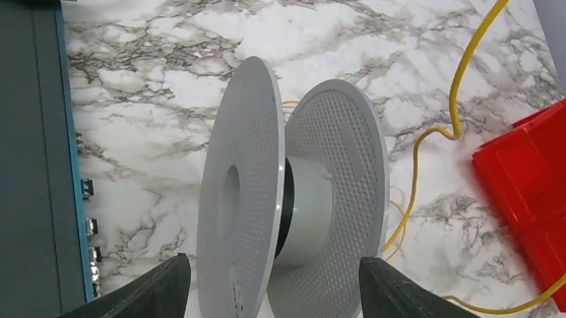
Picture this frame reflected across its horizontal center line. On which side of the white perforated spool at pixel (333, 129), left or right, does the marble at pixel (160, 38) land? Left
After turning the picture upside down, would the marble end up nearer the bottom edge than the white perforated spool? Yes
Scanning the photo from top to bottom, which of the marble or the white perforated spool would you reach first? The marble
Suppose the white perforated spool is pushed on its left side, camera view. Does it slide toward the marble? No
